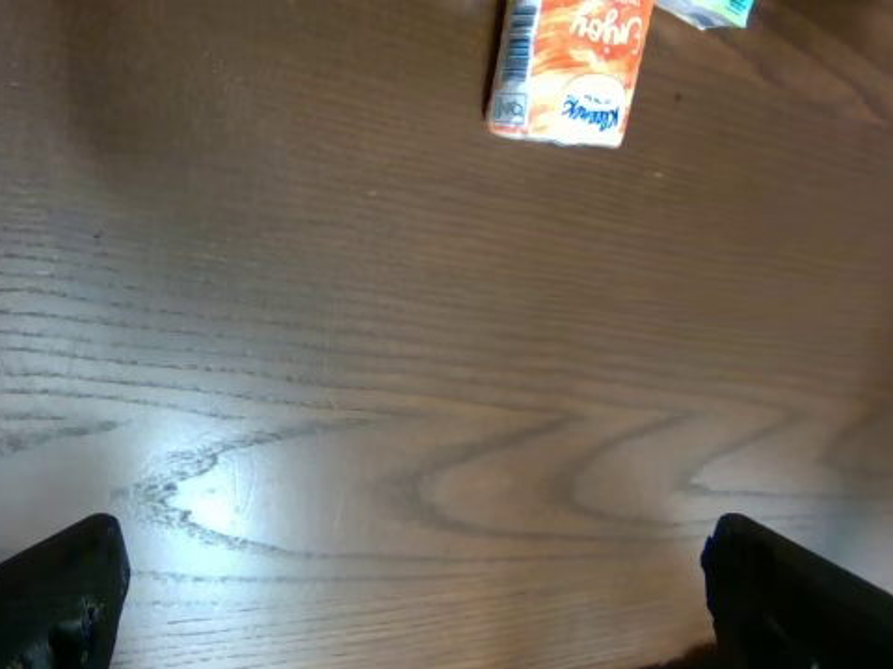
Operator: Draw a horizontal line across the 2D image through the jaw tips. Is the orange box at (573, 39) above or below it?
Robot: above
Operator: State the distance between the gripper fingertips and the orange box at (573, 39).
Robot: 7.7 in
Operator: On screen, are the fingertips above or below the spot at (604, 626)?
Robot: above
